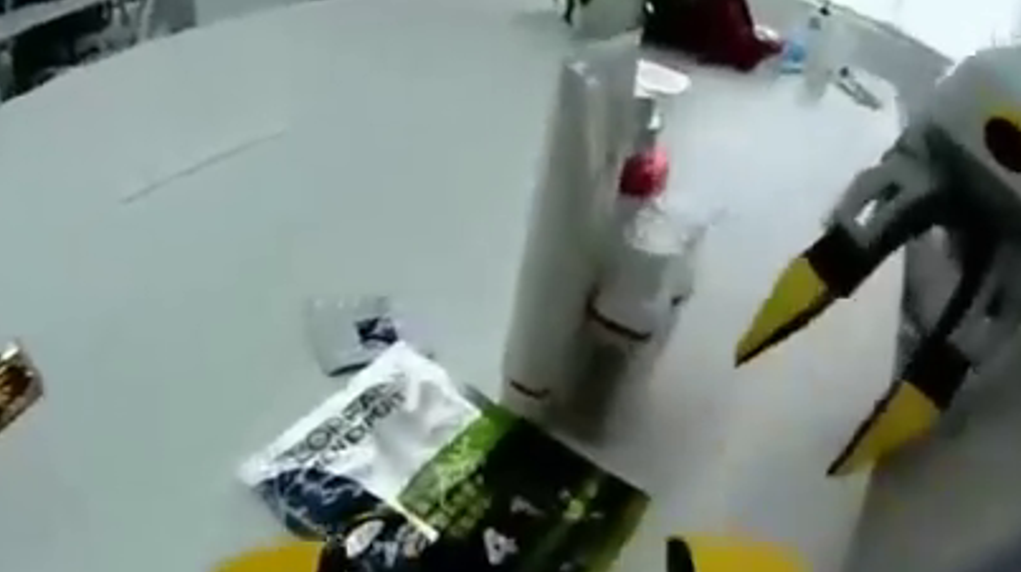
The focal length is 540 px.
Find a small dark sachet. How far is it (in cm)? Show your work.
Location: (350, 332)
Endpoints: (308, 338), (399, 333)
Apparent size = √((399 - 308)² + (338 - 333)²) = 91 px
Real size ≈ 5.4 cm
Depth = focal length × real size / apparent size = 540 × 5.4 / 91 = 32.0 cm
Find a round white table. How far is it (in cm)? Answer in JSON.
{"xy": [138, 198], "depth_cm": 38.9}
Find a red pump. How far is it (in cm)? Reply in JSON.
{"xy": [644, 170], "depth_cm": 21.5}
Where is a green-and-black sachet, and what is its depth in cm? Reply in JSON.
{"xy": [510, 540], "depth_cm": 21.8}
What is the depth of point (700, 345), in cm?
32.6
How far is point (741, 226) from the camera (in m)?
0.44
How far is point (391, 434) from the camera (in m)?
0.26
